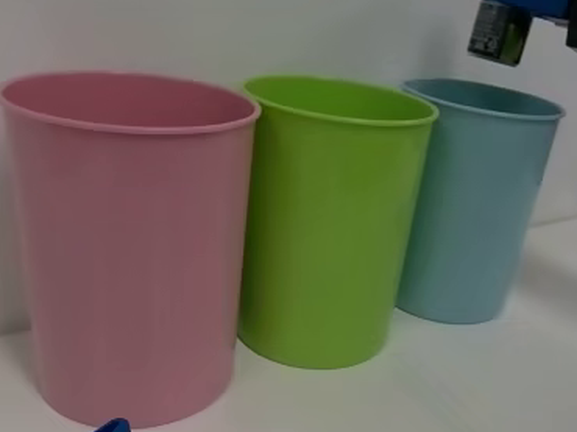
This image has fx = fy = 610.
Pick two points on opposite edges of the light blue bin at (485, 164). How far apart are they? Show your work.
Real size ≈ 25.0 cm
Edges: (477, 321), (484, 84)
Size in the image = √((484 - 477)² + (321 - 84)²) = 237 px
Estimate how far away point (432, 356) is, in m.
0.564
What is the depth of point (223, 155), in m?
0.377
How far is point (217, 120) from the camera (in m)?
0.463
